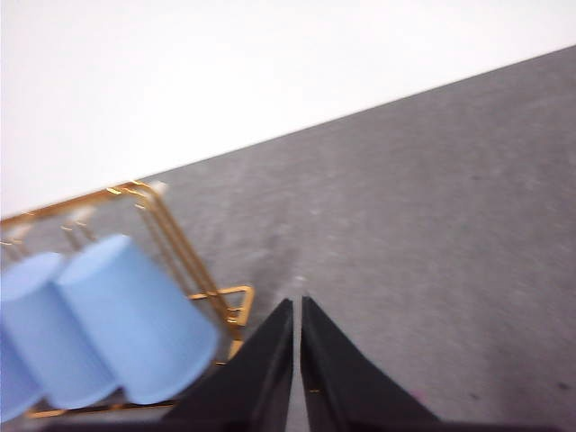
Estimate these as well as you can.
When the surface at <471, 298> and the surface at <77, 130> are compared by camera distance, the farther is the surface at <77, 130>.
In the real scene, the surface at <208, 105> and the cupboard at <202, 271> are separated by 46 cm, point to point.
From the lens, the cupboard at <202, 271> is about 35 cm away.
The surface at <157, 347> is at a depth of 29 cm.
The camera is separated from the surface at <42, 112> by 77 cm.
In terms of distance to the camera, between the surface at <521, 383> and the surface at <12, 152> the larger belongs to the surface at <12, 152>.
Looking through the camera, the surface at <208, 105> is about 73 cm away.
